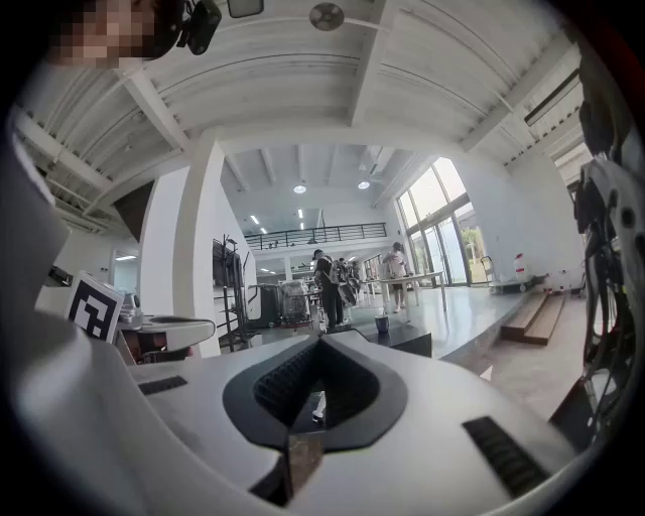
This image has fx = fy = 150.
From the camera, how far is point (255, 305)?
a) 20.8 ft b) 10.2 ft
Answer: b
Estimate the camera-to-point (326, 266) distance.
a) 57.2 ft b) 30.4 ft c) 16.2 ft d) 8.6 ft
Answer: d
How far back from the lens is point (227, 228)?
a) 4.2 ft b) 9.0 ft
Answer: b
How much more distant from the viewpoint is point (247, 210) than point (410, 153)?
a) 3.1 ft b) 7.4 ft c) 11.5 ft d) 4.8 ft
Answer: b
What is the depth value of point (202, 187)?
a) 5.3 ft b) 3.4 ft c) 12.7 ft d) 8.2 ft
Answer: b
